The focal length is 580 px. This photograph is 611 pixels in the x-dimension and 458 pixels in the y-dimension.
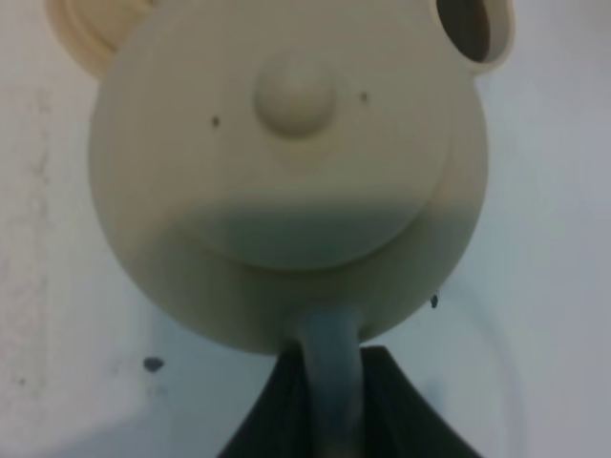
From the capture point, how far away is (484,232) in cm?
30.9

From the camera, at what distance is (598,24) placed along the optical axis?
1.231 ft

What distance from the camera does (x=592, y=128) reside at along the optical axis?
1.184ft

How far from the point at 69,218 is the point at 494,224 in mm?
214

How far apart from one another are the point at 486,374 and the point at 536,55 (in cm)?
18.5

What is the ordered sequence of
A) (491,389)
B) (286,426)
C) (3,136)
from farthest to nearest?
(491,389), (3,136), (286,426)

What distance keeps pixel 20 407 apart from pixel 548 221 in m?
0.278

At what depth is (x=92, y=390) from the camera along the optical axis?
19.8 centimetres

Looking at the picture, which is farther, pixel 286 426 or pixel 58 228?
pixel 58 228

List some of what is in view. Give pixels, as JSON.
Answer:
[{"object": "knobbed lid", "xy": [296, 94]}]

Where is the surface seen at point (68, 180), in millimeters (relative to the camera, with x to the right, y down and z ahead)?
(-81, -17, 199)

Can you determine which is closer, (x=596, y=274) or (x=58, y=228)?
(x=58, y=228)

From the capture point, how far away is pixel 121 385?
0.203 m

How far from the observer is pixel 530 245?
0.325 meters

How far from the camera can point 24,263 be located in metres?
0.190

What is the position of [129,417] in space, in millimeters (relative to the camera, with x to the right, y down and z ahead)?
(-62, 65, 204)

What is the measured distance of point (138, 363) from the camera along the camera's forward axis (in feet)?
0.680

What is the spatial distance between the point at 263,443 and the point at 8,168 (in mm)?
148
